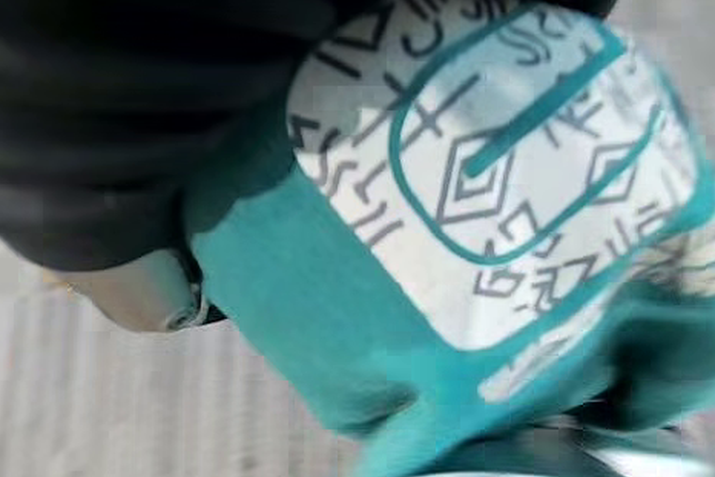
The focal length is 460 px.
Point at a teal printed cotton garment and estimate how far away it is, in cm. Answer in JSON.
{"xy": [476, 233], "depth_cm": 6.6}
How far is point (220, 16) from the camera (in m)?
0.05
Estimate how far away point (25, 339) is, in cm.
89.8
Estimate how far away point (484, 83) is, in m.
0.07
